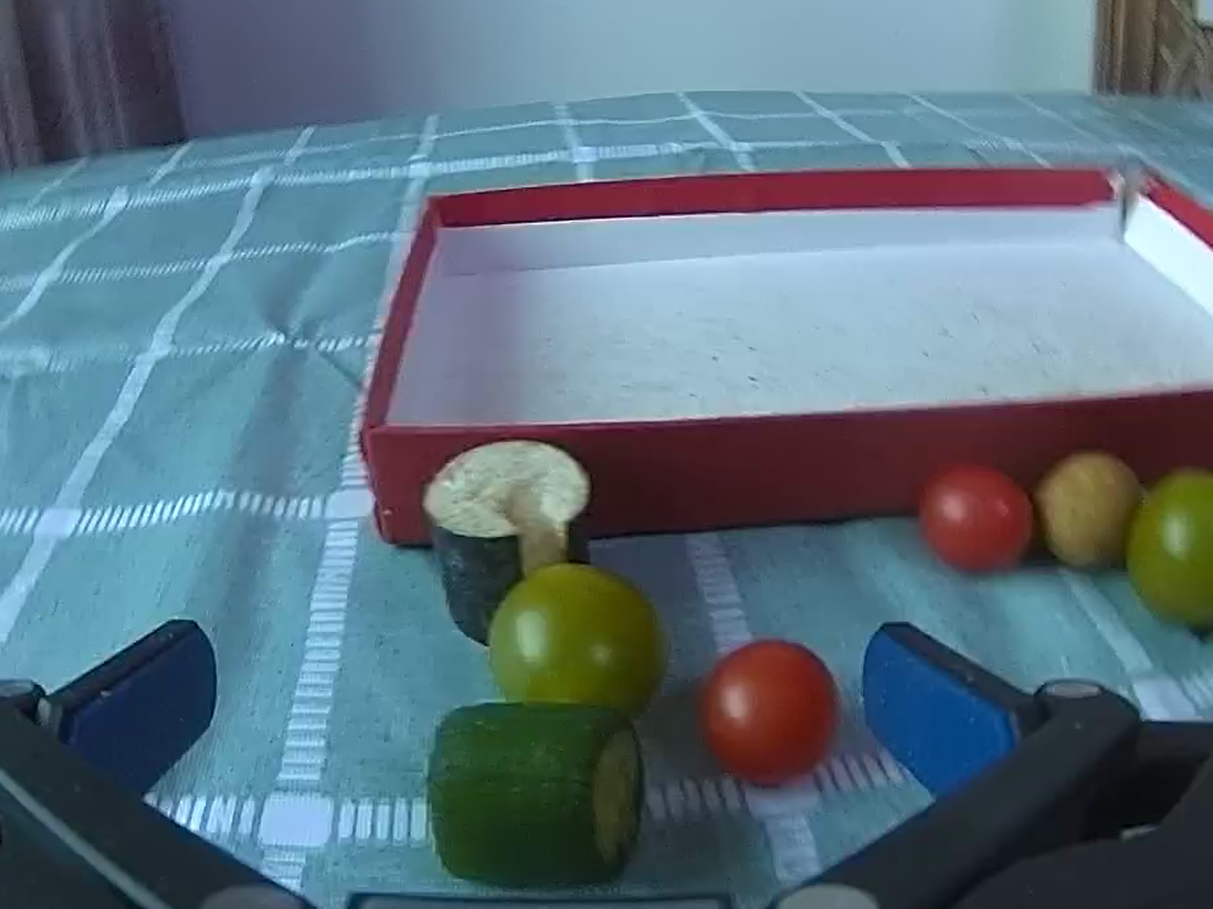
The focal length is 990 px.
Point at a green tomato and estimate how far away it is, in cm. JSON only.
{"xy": [572, 636], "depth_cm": 17.5}
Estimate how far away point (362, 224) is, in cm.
46.2
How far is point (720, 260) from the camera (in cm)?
39.0
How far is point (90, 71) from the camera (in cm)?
116.2
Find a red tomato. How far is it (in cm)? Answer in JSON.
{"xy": [770, 701], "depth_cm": 16.6}
